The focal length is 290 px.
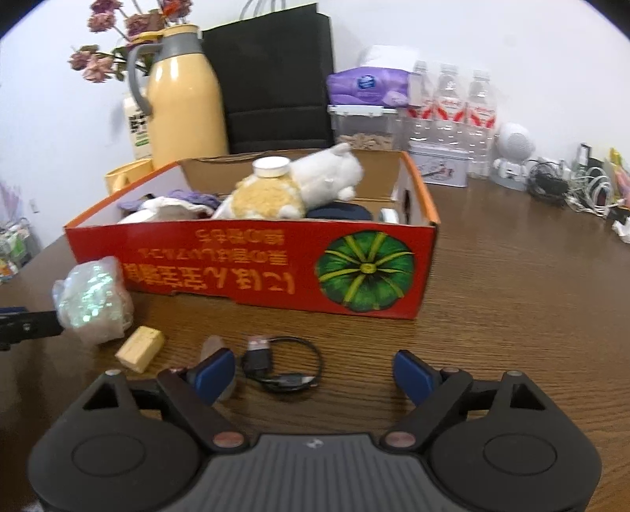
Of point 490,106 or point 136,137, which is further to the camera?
point 136,137

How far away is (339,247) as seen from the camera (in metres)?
0.166

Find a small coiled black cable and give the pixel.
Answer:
(282,364)

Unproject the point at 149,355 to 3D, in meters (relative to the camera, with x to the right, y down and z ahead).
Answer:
(-0.109, 0.046, 0.167)

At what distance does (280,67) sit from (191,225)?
0.414 metres

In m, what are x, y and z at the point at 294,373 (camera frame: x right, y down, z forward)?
(-0.012, 0.049, 0.155)

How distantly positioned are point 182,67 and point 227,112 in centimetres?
15.8

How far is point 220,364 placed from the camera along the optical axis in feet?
0.373

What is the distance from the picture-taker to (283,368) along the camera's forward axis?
16.5cm

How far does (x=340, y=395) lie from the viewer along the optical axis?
0.490ft

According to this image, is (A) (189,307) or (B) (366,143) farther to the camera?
(B) (366,143)

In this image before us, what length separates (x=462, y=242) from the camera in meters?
0.279

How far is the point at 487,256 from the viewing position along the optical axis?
0.257 meters

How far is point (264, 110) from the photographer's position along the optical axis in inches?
18.34

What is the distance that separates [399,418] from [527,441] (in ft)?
0.313

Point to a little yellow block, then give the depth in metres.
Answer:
[140, 348], 0.164 metres

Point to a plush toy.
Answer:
(299,189)

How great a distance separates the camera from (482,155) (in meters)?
0.469

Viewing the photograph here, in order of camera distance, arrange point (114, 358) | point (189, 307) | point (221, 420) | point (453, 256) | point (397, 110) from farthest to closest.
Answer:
point (397, 110) > point (453, 256) > point (189, 307) > point (114, 358) > point (221, 420)

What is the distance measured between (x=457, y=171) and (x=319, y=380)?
1.413ft
